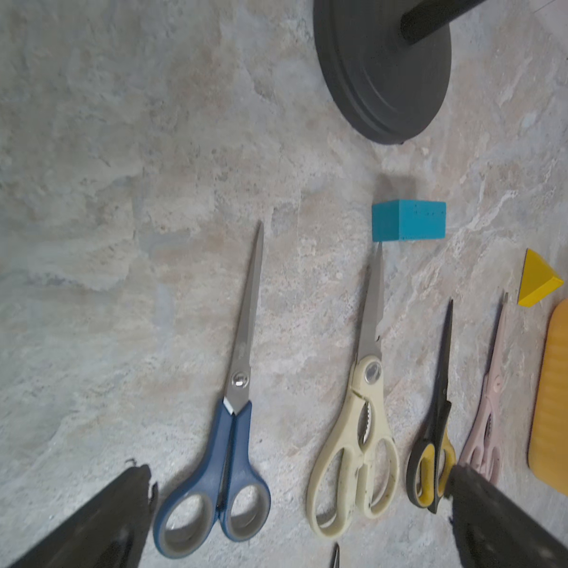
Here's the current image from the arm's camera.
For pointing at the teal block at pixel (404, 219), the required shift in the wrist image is up.
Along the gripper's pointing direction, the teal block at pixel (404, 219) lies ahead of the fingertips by 0.14 meters.
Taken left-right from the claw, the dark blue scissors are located 0.04 meters left.
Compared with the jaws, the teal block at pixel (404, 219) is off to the right.
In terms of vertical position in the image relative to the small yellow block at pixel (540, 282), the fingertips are further down.
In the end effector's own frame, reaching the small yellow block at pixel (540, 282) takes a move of 0.25 meters right, 0.05 meters down and 0.25 meters forward.
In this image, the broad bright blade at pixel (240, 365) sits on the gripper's left.
